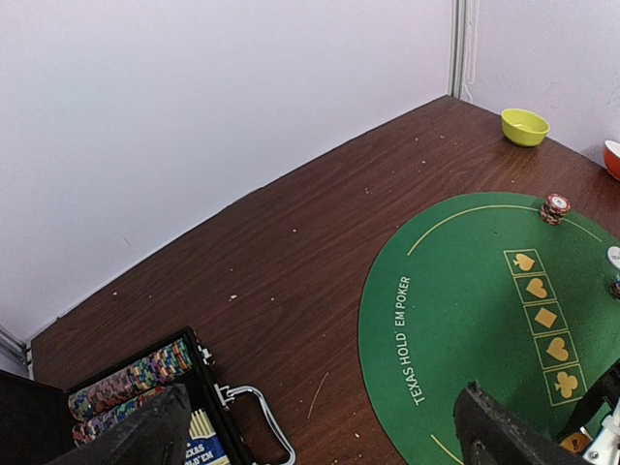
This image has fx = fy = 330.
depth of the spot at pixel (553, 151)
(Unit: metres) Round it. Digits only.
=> 0.57
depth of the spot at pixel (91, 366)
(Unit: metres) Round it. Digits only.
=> 0.36
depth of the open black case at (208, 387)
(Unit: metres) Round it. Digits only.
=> 0.30
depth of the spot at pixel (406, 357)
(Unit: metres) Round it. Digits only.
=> 0.33
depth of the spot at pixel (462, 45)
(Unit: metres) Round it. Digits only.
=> 0.69
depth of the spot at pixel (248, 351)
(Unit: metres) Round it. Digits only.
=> 0.36
